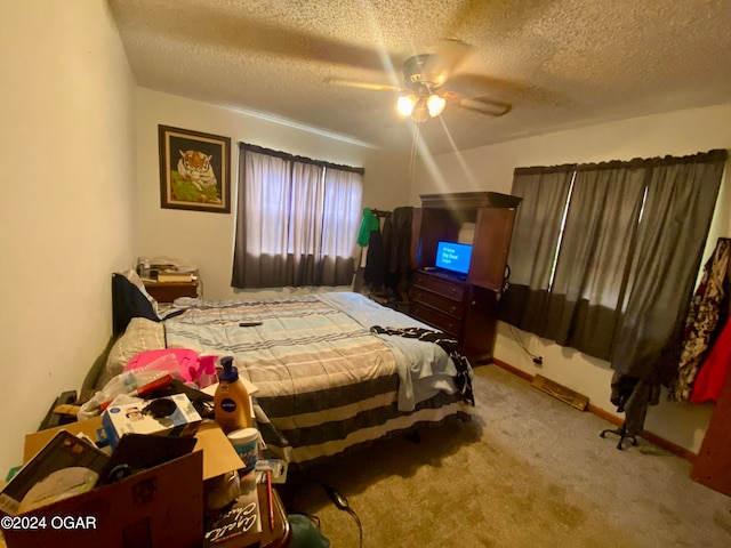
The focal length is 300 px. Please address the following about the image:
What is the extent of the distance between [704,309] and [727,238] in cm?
49

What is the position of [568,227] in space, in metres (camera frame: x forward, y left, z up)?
(2.75, -1.86, 0.42)

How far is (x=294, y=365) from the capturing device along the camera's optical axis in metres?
1.57

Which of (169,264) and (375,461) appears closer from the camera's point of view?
(375,461)

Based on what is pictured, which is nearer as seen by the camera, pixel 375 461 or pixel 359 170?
pixel 375 461

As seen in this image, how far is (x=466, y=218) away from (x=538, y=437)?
7.85ft

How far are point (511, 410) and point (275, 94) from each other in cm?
335

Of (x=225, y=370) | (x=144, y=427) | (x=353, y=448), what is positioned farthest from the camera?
(x=353, y=448)

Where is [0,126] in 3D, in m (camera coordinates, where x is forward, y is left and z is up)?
(0.68, 0.82, 0.33)

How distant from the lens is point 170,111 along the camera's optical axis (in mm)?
2826

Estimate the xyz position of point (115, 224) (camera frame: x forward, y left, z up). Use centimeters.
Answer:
(189, 157, 31)

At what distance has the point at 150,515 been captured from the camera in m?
0.53

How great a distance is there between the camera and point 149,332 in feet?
5.12

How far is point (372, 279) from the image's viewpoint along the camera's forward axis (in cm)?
409

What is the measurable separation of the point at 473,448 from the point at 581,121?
2.77 metres

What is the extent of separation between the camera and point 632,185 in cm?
237

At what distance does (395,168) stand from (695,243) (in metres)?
3.17

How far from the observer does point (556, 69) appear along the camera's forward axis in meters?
1.79

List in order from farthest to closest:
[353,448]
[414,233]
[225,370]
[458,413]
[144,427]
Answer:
[414,233] → [458,413] → [353,448] → [225,370] → [144,427]

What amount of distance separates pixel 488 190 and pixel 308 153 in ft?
7.06

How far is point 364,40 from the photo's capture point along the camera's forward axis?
1668 mm

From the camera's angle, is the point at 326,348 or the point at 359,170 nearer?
the point at 326,348

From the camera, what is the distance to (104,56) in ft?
5.03
